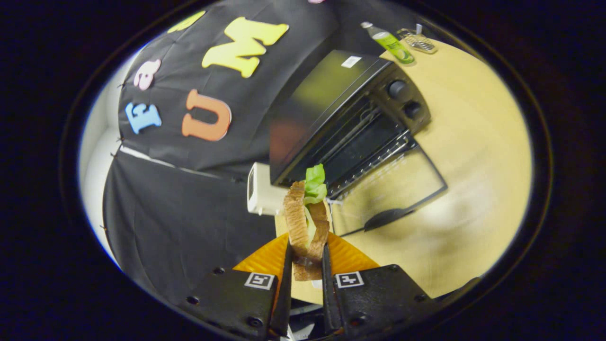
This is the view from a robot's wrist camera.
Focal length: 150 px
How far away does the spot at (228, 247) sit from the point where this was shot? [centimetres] 78.4 cm
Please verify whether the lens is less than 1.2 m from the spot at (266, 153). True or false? True
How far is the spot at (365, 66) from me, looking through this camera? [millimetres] 157 mm
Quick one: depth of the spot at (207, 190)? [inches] 34.1 in
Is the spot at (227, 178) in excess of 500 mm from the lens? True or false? True
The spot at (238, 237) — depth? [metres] 0.863 m
